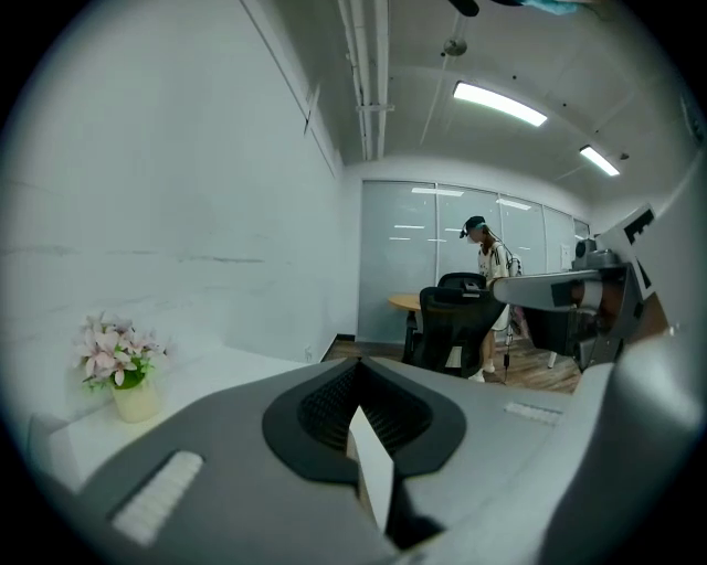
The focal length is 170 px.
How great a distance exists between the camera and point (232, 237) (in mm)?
509

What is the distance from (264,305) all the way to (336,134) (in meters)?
2.123

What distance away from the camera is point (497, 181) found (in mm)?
1860

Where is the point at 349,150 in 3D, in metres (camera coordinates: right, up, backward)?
(-0.062, 1.854, -2.013)

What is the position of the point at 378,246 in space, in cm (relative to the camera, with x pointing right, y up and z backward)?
(30.9, 43.8, -208.1)

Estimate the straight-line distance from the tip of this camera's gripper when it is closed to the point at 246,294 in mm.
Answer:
656

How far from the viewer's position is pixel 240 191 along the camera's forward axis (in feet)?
1.660

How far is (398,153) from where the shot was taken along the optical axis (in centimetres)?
197.6

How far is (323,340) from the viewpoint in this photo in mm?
1578

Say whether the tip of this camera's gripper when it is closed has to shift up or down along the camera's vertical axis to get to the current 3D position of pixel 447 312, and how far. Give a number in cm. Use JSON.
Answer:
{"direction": "down", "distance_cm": 12.4}

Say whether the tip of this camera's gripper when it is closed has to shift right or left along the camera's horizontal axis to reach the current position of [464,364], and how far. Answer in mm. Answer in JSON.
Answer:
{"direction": "right", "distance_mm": 681}

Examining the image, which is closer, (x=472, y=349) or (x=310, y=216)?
(x=472, y=349)

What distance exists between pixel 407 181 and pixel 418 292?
1.507 m

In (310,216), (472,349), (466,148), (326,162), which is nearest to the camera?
(472,349)

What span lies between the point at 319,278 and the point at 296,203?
0.679 meters

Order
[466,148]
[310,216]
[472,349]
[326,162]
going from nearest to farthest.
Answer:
[472,349] < [310,216] < [326,162] < [466,148]

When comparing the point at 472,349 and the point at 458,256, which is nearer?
the point at 472,349

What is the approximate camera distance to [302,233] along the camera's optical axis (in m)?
1.059

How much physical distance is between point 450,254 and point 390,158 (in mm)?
1559

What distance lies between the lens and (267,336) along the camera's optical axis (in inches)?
28.82

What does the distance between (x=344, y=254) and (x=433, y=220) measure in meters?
1.269

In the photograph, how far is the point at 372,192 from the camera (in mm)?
2052

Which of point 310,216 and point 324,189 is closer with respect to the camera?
point 310,216

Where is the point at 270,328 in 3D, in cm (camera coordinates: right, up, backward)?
(-41.2, -23.3, -75.3)

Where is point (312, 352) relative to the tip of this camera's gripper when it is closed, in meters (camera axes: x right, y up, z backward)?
(-0.355, -0.542, -1.188)

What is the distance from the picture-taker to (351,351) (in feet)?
6.213

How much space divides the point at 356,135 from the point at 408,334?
2.723 meters
